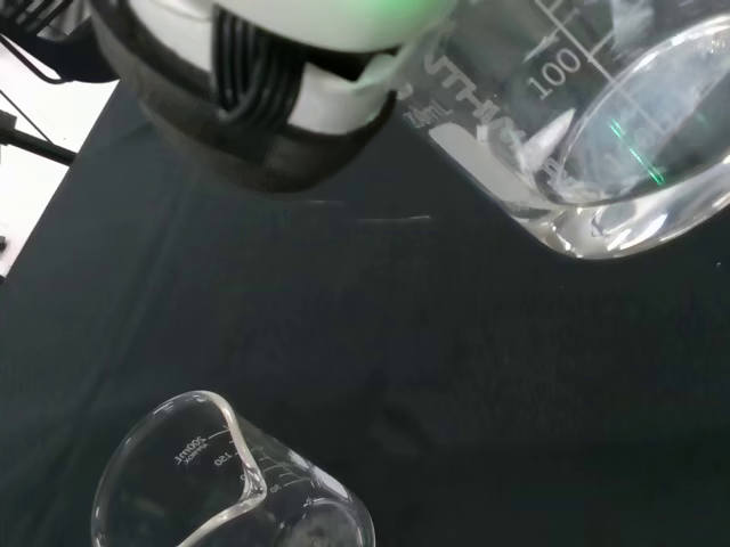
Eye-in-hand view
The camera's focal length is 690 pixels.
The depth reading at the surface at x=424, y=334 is 0.36 meters.
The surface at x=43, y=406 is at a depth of 0.52 meters.
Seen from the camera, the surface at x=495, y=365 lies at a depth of 0.32 meters.
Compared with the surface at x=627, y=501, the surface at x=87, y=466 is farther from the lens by 0.19 meters.
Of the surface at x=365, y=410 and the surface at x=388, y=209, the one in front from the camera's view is the surface at x=365, y=410.
